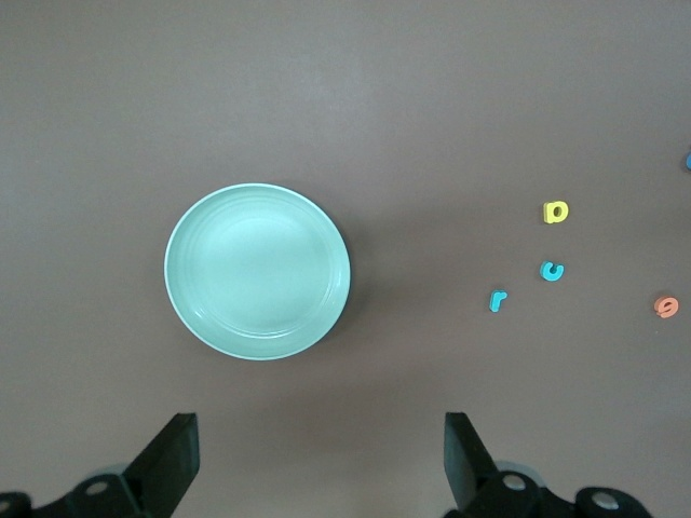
Q1. Can you tell how far pixel <590, 53> is from the camera?
A1. Roughly 43.8 centimetres

Q2. Judging by depth only, is pixel <525, 463> nearer to the viewer than pixel <143, 322>?
A2. Nope

Q3. Distance of pixel <509, 86> from the lens?
A3. Roughly 44.1 centimetres

Q4. I'm checking: pixel <503, 353> further than 80 centimetres from the camera?
A4. Nope

Q5. Is pixel <296, 257> more distant from the camera than 80 centimetres?
A5. Nope

Q6. What's the depth to pixel <205, 282>?
A6. Roughly 46.6 centimetres

